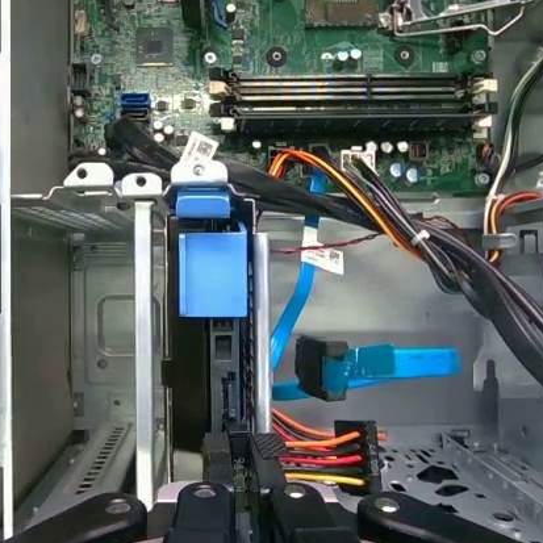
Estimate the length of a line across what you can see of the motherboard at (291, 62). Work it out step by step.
Real size ≈ 24.4 cm
Endpoints: (71, 60), (488, 65)
Apparent size = √((488 − 71)² + (65 − 60)²) = 417 px
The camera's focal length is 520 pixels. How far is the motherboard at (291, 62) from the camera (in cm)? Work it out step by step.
Distance from the camera = focal length × real size ÷ apparent size = 520 × 24.4 ÷ 417 = 30.4 cm
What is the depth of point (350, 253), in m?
0.321
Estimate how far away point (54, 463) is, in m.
0.260
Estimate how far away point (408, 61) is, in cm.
30.4
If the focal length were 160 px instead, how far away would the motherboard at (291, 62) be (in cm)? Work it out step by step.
Distance from the camera = focal length × real size ÷ apparent size = 160 × 24.4 ÷ 417 = 9.4 cm
